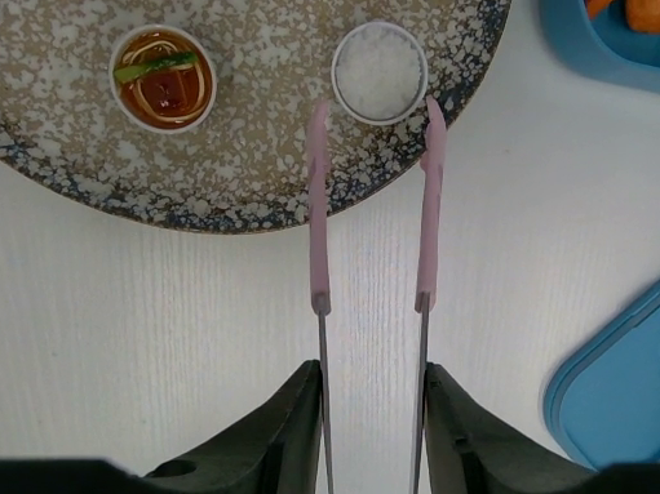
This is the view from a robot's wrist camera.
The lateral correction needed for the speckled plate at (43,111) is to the left.
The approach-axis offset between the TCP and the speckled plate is 127 millimeters.
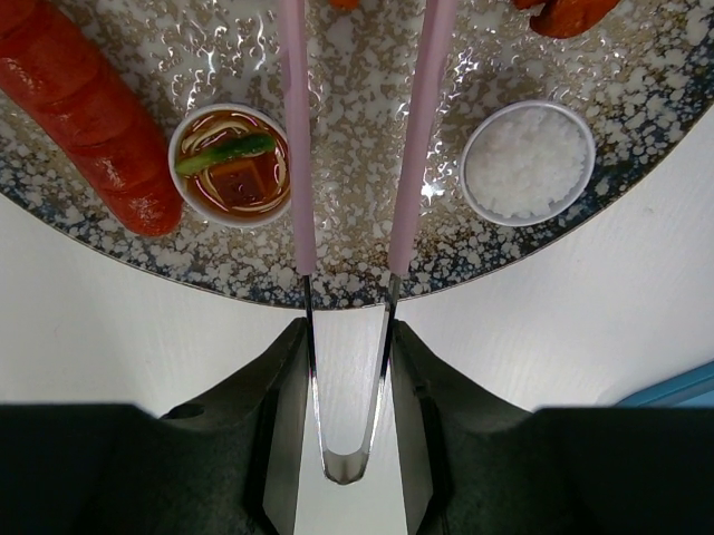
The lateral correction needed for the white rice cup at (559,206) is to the right.
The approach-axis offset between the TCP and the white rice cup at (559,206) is 31 millimeters.
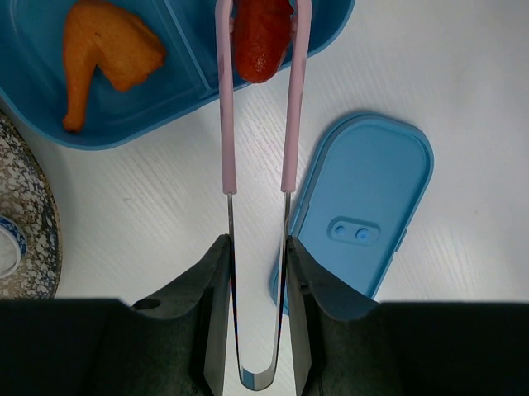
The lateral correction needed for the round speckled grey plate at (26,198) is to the left.
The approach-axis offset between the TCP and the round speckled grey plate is 48 millimeters.
